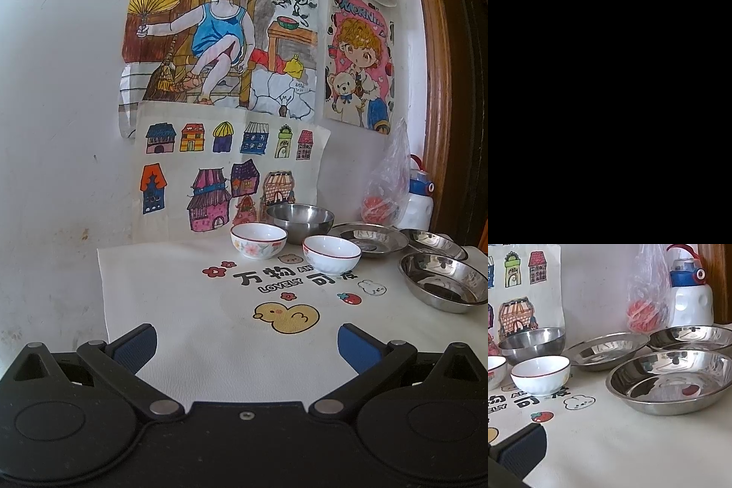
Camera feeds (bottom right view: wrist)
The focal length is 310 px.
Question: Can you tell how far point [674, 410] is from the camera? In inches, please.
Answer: 12.8

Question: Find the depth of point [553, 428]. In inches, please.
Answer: 13.4

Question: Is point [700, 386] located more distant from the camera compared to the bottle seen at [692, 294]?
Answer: no

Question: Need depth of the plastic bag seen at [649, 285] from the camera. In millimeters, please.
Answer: 619

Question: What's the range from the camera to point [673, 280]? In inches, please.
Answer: 24.9

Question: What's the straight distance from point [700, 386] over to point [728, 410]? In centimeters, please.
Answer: 6.3

